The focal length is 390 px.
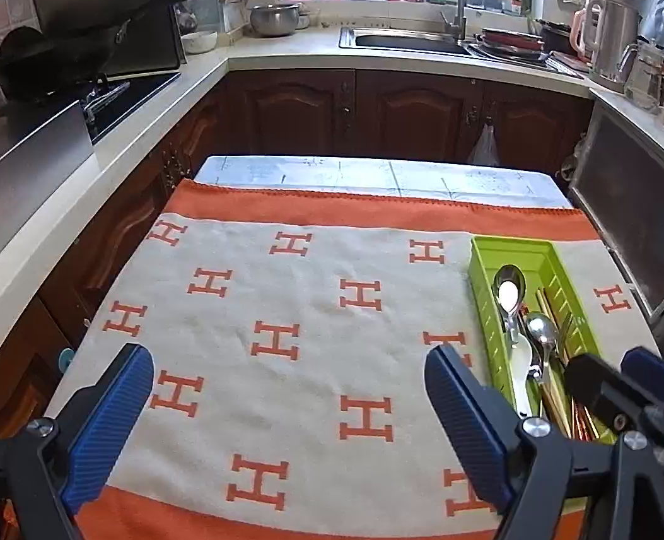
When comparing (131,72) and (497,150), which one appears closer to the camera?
(131,72)

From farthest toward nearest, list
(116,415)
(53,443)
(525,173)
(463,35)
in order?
(463,35)
(525,173)
(116,415)
(53,443)

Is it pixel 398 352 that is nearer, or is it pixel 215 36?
pixel 398 352

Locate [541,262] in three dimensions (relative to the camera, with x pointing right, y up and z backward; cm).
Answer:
(26.6, 0.5, -43.9)

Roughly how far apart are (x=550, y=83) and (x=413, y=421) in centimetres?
100.5

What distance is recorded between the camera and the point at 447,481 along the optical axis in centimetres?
27.2

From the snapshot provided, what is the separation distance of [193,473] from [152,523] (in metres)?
0.06

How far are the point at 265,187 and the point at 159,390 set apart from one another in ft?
1.19

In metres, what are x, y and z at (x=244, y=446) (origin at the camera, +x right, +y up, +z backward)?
(-0.068, -0.147, -0.291)

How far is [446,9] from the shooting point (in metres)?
1.17

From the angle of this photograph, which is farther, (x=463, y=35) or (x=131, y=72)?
(x=463, y=35)

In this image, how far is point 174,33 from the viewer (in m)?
0.74

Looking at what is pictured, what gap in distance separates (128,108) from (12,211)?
1.214ft

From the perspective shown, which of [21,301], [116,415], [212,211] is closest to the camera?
[116,415]

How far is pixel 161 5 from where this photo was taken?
56.8 cm

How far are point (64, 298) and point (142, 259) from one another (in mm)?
116

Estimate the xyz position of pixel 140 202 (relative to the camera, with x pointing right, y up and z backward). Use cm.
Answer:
(-31.1, 10.7, -57.2)

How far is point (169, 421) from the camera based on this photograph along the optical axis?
300 mm

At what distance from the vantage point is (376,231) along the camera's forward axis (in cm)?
50.1

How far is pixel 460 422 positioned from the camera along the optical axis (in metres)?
0.10

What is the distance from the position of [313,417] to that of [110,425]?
0.25 meters

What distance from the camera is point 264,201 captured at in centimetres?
54.2

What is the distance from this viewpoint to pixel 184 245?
468 mm
